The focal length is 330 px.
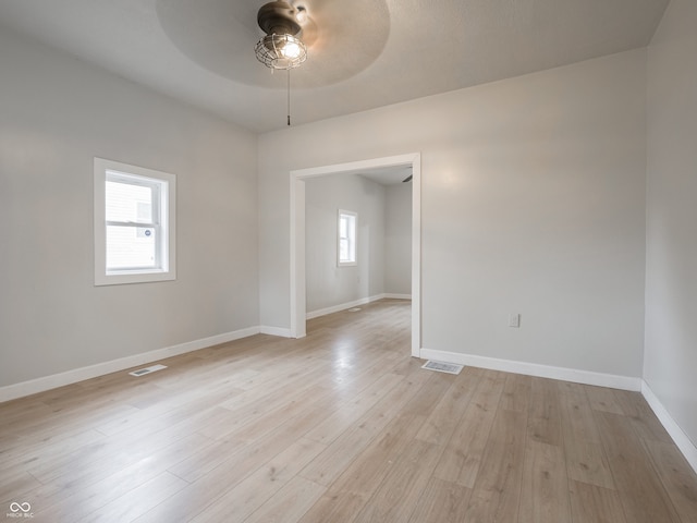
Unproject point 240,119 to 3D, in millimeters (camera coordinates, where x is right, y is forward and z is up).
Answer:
(-1374, 4188, 1802)

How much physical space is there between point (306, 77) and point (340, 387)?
286 cm

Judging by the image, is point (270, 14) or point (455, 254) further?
point (455, 254)

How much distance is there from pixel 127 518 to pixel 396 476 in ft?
4.06

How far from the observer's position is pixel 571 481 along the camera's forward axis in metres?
1.67

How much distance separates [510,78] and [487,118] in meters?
0.39

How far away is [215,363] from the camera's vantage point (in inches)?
136

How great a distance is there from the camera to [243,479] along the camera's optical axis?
5.52 ft

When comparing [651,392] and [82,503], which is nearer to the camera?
[82,503]

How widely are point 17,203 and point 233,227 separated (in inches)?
82.6

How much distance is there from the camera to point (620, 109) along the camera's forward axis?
2752 millimetres

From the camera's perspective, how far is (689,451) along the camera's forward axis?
181cm

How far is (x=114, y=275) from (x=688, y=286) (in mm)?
4400

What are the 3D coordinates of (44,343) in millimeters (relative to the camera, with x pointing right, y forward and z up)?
(-2514, 2729, -679)

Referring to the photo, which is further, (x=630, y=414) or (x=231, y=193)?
(x=231, y=193)

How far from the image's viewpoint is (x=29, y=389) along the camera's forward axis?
104 inches

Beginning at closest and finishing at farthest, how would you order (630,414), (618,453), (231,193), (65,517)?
(65,517)
(618,453)
(630,414)
(231,193)

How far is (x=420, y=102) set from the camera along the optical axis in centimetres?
356

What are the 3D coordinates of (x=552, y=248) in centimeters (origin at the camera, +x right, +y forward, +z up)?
(185, 300, 11)

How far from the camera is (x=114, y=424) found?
87.9 inches

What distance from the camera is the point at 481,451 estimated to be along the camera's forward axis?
6.32 feet

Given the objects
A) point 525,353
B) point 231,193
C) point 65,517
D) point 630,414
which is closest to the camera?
point 65,517

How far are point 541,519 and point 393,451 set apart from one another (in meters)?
0.76
